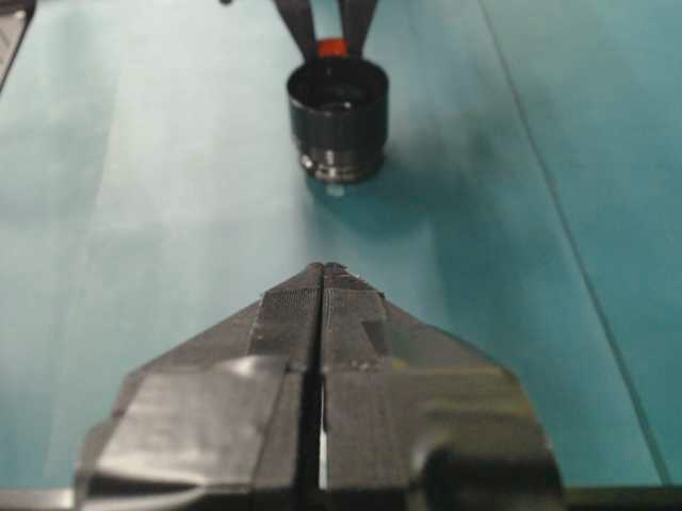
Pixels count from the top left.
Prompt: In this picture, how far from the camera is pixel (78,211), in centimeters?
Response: From the viewpoint of this photo, pixel (78,211) is 50.5 cm away.

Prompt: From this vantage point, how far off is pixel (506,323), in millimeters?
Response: The distance from the camera to pixel (506,323) is 407 mm.

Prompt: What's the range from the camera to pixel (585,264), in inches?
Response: From where the picture was taken, pixel (585,264) is about 16.9 in away.

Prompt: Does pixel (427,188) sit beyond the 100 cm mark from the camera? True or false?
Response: false

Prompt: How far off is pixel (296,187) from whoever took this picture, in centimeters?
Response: Relative to the camera, pixel (296,187) sits at a depth of 49.7 cm.

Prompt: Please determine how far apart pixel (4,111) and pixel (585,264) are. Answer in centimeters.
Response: The distance separating pixel (4,111) and pixel (585,264) is roughly 51.5 cm.

